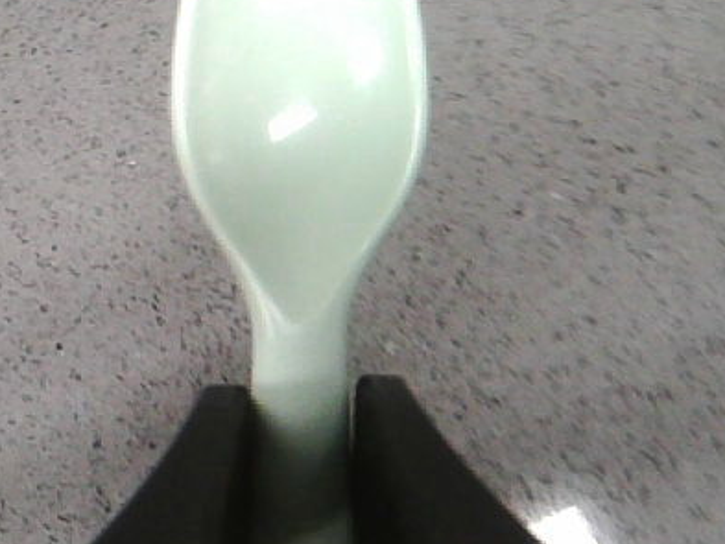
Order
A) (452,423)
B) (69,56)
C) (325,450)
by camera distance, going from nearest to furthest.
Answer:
(325,450) < (452,423) < (69,56)

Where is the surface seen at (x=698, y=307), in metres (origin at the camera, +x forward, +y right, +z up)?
(0.291, 0.102, -0.010)

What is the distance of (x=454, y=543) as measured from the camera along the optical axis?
0.083m

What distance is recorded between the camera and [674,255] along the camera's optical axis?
0.967ft

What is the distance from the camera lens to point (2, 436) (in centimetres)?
28.3

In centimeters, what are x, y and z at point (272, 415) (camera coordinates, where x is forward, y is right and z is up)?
(11.6, -1.1, -1.8)

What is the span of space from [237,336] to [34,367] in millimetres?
65

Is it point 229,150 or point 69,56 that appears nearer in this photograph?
point 229,150

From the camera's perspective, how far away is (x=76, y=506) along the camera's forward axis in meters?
0.279

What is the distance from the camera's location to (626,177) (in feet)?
0.984

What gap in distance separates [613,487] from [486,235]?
83mm

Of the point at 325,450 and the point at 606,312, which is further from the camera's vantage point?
the point at 606,312

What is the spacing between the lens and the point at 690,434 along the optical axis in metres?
0.283

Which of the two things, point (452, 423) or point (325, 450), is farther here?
point (452, 423)

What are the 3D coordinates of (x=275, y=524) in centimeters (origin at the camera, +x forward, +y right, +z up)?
(11.5, -1.1, -3.1)

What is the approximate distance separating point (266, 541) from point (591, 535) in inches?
7.28

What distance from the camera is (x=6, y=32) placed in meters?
0.312

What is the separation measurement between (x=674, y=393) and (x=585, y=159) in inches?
3.04

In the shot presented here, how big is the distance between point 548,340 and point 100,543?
223mm

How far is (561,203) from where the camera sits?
0.298 m

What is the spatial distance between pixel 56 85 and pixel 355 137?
223 mm

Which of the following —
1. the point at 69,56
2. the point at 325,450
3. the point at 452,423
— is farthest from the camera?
the point at 69,56

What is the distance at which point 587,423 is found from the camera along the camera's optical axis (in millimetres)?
284
